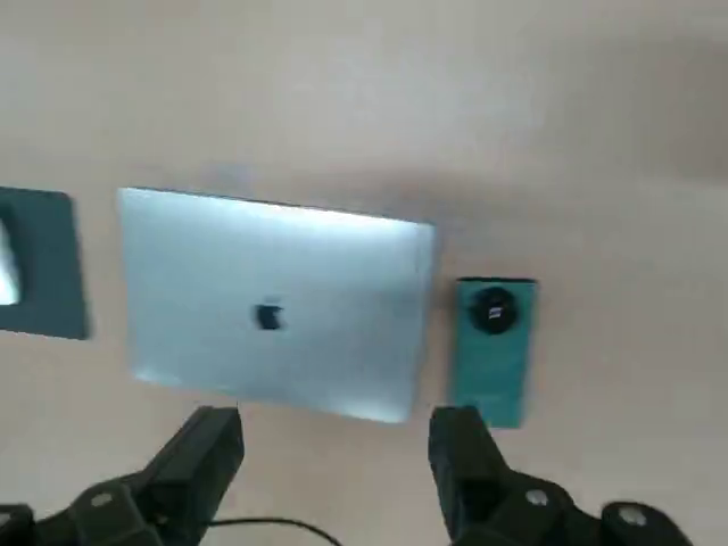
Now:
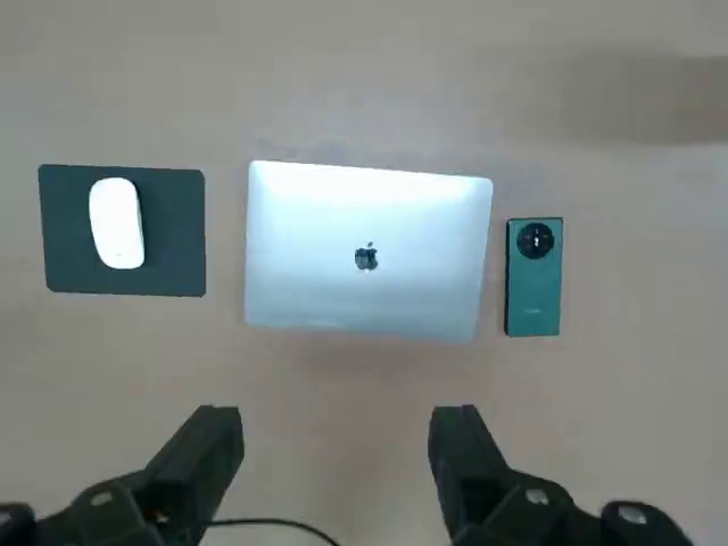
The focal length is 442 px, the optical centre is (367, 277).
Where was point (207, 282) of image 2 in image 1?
[89, 325]
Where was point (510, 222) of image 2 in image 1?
[460, 282]
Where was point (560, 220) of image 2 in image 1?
[532, 283]
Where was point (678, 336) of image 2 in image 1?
[692, 443]
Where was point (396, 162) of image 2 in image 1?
[306, 193]
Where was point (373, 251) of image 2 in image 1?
[276, 309]
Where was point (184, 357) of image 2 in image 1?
[76, 403]
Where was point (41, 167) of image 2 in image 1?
out of view
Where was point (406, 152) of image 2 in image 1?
[320, 181]
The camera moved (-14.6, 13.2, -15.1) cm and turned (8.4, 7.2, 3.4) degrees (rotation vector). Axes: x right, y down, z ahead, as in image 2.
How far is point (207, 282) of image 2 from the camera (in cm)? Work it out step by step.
Match in image 1: (89, 325)
Lens distortion: small
With the camera's turn undone = (89, 325) rotated by (-8.4, -7.2, -3.4) degrees = (-1, 421)
Disparity in x = -1 - 207 = -208 px
Pixels from centre = -1 - 367 = -368 px
Depth = (focal length * move right - pixels from centre * move ahead) / disparity = (442 * (-14.6) - (-368) * (-15.1)) / (-208) = (-6453.2 - 5556.8) / (-208) = -12010 / (-208) = 57.7 cm
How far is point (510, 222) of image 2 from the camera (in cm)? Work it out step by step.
Match in image 1: (460, 282)
Lens distortion: small
With the camera's turn undone = (460, 282) rotated by (-8.4, -7.2, -3.4) degrees = (406, 343)
Disparity in y = 343 - 222 = 121 px
Pixels from centre = 343 - 277 = 66 px
Depth = (focal length * move down - pixels from centre * move ahead) / disparity = (442 * 13.2 - 66 * (-15.1)) / 121 = (5834.4 - (-996.6)) / 121 = 6831 / 121 = 56.5 cm
